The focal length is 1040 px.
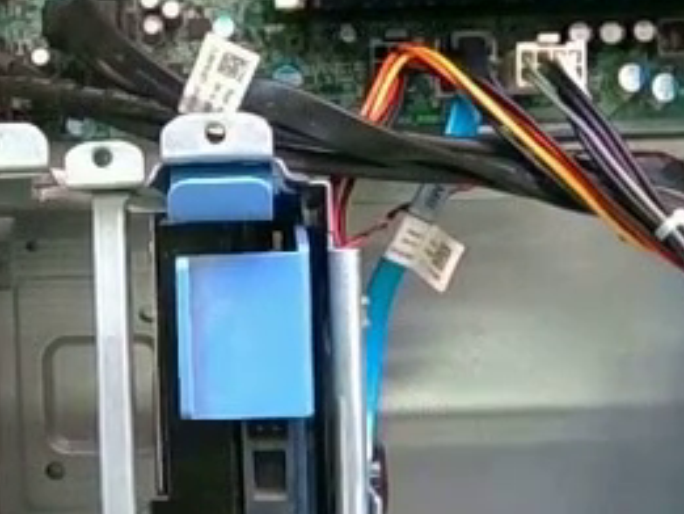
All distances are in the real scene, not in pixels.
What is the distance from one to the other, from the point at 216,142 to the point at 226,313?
0.027 m

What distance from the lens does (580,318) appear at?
326 mm

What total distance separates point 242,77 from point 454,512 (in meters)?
0.163

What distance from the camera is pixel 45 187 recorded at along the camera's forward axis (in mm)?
179

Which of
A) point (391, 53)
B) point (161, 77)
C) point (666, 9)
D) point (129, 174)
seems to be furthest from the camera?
point (666, 9)

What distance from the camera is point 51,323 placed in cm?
31.3

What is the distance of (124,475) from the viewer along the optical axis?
0.164 metres

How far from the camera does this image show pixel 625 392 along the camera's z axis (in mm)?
327

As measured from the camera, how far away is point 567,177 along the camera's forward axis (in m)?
0.252

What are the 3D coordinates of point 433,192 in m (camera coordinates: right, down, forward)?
(0.023, -0.016, 0.266)

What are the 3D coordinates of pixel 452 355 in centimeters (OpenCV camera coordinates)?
(3.3, 3.0, 32.4)

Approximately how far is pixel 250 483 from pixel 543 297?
0.578 feet

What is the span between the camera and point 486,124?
10.42 inches

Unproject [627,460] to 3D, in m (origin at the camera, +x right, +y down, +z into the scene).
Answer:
(0.087, 0.062, 0.327)

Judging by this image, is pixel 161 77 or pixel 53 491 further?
pixel 53 491

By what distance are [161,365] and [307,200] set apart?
1.44 inches

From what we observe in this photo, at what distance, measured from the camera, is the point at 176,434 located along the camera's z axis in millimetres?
166

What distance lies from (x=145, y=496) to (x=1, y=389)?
0.159 meters

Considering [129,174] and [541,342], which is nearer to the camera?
[129,174]

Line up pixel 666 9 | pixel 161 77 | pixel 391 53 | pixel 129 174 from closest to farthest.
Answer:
pixel 129 174 < pixel 161 77 < pixel 391 53 < pixel 666 9

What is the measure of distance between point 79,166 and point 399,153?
0.098 metres

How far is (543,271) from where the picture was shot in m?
0.325

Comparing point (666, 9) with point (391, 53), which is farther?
point (666, 9)
